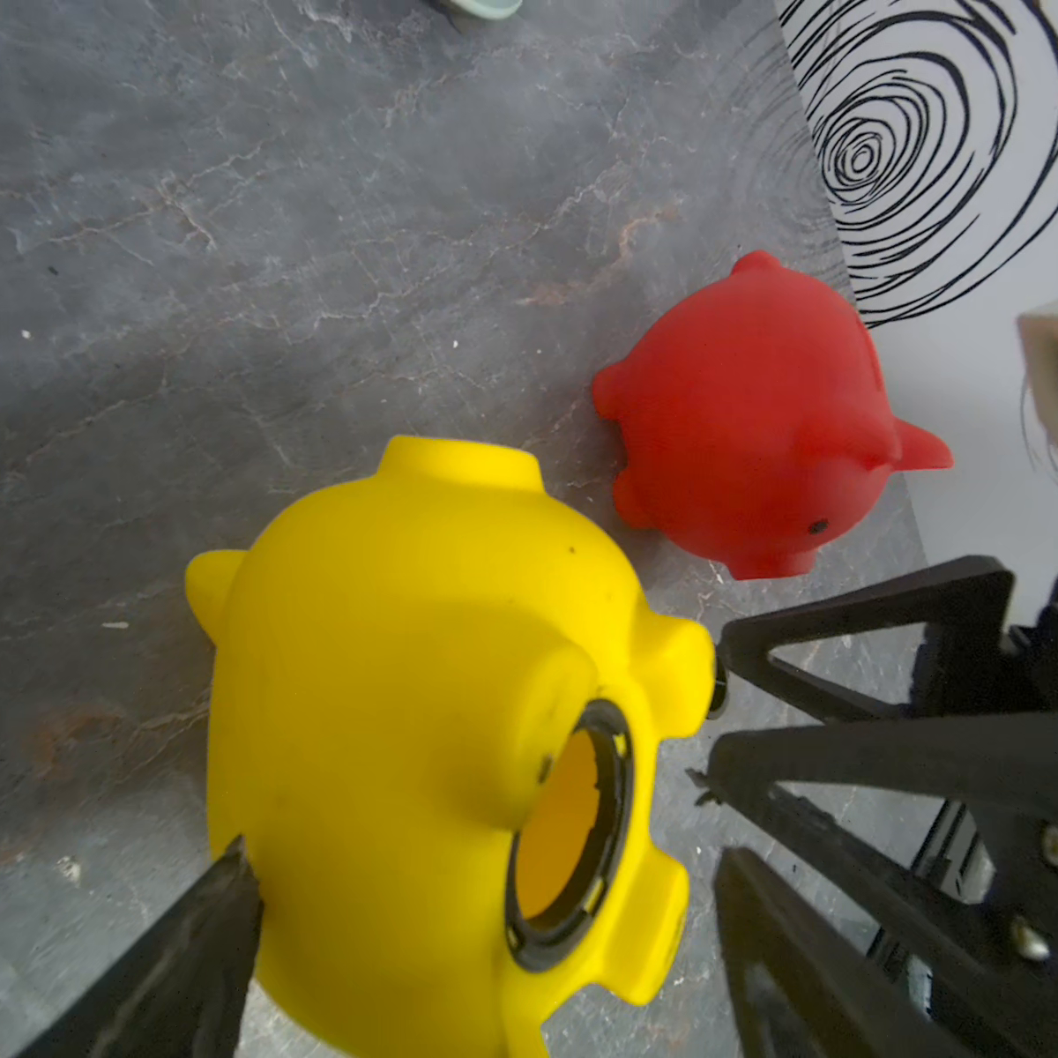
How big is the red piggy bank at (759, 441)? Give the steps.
True size ~ 10.8 cm
Edge pixels: (665, 314), (832, 540)
Size in pixels = sqrt((832 - 665)**2 + (540 - 314)**2) = 281 px
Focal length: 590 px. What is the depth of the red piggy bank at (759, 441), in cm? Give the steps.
Distance = focal length * true size / size in pixels = 590 * 10.8 / 281 = 22.7 cm
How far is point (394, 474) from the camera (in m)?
0.12
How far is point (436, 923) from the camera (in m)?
0.09
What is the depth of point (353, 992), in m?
0.09
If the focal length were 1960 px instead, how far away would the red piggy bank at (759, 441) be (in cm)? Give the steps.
Distance = focal length * true size / size in pixels = 1960 * 10.8 / 281 = 75.3 cm
